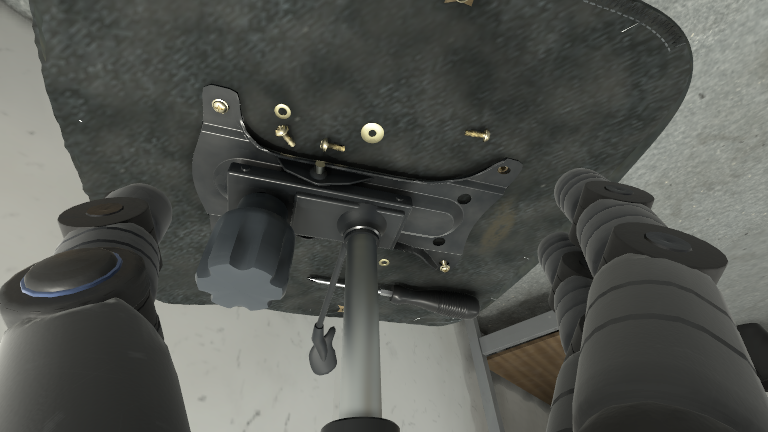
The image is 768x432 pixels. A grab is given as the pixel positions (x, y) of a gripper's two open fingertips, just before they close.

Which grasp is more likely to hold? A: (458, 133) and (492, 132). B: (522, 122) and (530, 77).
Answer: A

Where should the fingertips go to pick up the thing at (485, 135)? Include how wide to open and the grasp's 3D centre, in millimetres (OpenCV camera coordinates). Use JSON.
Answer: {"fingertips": [[475, 156], [484, 104]], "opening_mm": 54, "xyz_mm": [87, -77, 326]}

